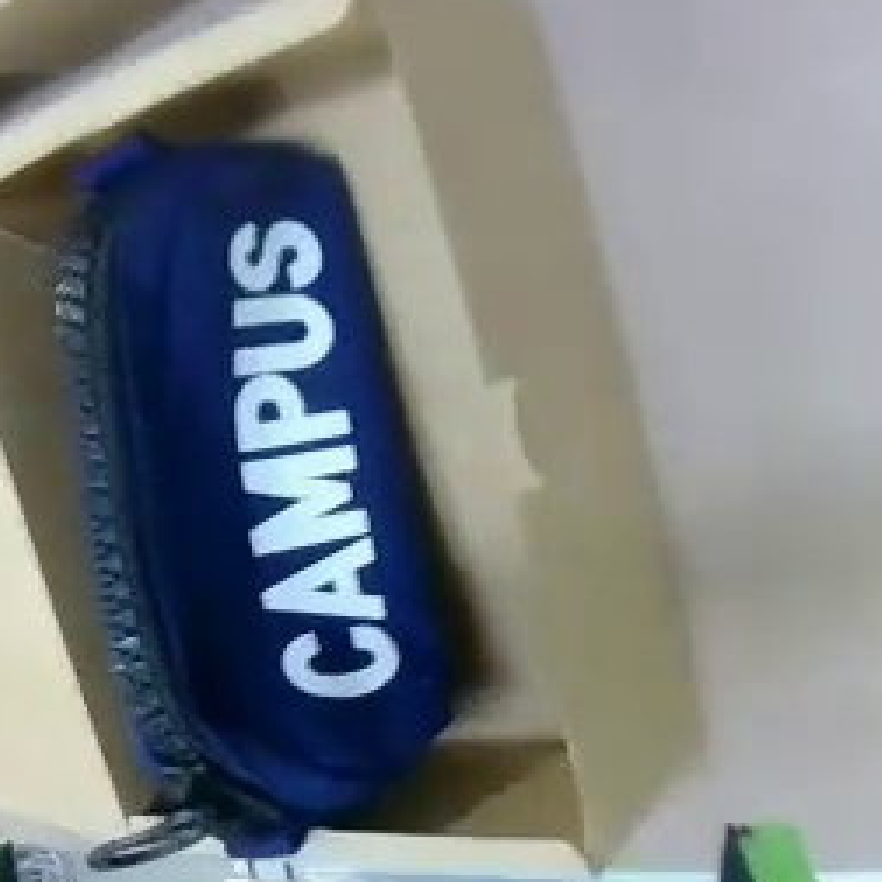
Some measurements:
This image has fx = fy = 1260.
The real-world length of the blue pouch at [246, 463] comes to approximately 21 centimetres.
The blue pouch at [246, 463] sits 38 centimetres from the camera.
